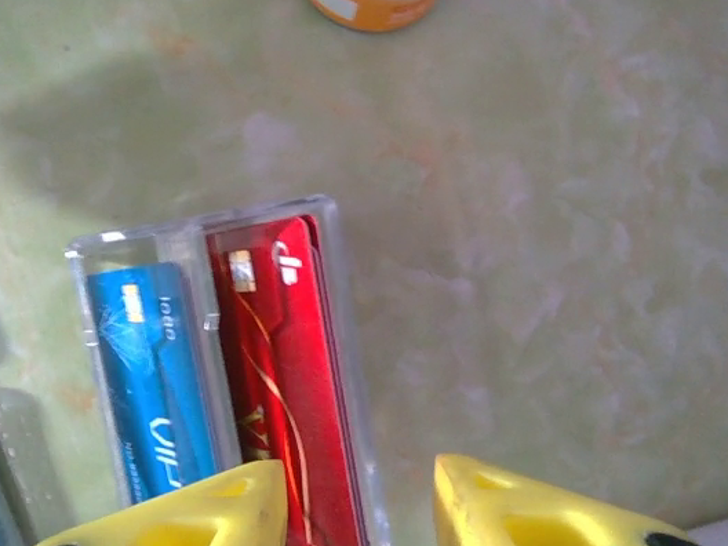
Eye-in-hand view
(1) Which one is more in the foreground, the red card at <291, 382> or the point at <592, 534>?
Solution: the point at <592, 534>
(2) Would the blue card at <153, 368> be farther from the viewpoint than the point at <281, 84>? Yes or no?
Solution: no
(3) What's the distance to the point at <326, 520> from the camera position? I need it in centimeters. No need to be exact.
Solution: 14 cm
(4) Give me the range from the camera to the point at <270, 383>. I need it in centimeters. No need to be exact.
Solution: 14 cm
(5) If I'm looking through this camera, how far away is the point at <583, 331>? I need it in centimeters. No need to be exact.
Solution: 20 cm
(6) How far apart are the red card at <291, 382> and the point at <592, 534> in real space, point to point? I need it in centimeters. No need to be exact.
Solution: 8 cm
(7) Of the point at <62, 18> and the point at <490, 470>, which has the smaller depth?
Solution: the point at <490, 470>
